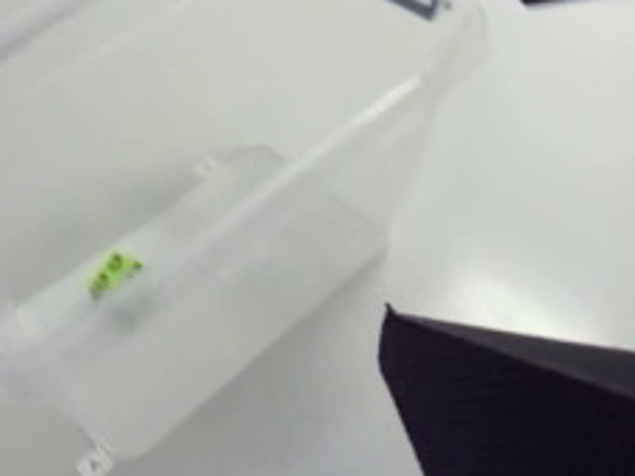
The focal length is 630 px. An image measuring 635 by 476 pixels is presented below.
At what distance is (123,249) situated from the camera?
0.42 meters

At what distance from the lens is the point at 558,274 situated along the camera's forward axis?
16.35 inches

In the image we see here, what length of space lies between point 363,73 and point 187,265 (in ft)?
0.73

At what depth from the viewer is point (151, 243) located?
1.380ft

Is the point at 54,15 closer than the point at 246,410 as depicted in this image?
Yes

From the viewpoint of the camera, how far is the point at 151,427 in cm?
33.8

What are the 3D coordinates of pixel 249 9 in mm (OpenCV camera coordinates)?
(-43, -153, 402)

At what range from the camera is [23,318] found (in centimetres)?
37.8

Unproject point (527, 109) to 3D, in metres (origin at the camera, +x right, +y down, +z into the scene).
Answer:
(0.183, -0.103, 0.513)

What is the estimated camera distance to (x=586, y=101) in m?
0.52

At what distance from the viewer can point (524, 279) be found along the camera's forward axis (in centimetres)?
41.3

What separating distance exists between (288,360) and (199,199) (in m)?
0.14

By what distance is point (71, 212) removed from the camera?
39.1cm

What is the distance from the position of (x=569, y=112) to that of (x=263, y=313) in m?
0.33

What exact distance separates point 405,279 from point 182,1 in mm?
227

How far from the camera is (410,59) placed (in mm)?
344

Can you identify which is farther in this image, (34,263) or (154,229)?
(154,229)

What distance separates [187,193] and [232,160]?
45 mm

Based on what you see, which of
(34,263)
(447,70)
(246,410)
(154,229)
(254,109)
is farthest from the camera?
(254,109)

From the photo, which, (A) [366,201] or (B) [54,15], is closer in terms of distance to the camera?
(B) [54,15]

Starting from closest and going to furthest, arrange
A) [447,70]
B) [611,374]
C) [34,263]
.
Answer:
1. [611,374]
2. [447,70]
3. [34,263]

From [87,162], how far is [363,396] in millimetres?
226

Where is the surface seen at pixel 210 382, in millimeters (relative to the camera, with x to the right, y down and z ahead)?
(-60, 85, 358)
